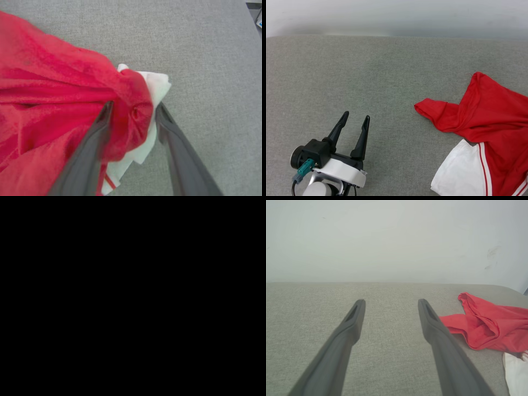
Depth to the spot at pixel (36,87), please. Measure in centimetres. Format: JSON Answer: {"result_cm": 11.7}
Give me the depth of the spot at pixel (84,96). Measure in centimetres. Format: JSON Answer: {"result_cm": 11.9}
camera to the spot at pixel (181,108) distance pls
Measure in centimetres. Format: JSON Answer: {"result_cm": 14.5}
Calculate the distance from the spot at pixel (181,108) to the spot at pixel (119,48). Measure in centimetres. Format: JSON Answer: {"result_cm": 9.5}
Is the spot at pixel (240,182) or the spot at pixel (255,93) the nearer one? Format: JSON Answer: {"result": "spot at pixel (240,182)"}
